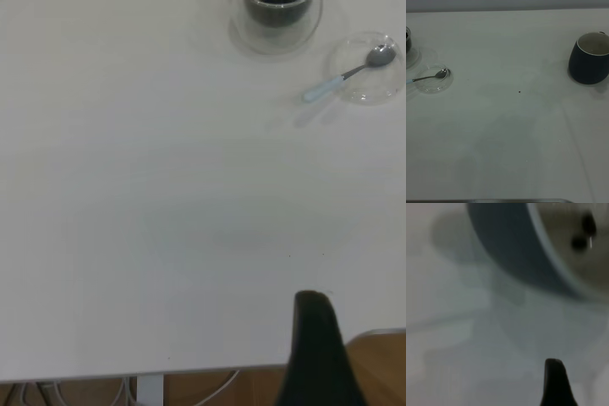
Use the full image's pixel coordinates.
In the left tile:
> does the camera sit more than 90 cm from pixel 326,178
no
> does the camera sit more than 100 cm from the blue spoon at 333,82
no
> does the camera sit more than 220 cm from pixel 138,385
no
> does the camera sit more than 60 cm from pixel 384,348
yes
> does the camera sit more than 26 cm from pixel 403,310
yes
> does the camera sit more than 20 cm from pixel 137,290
yes
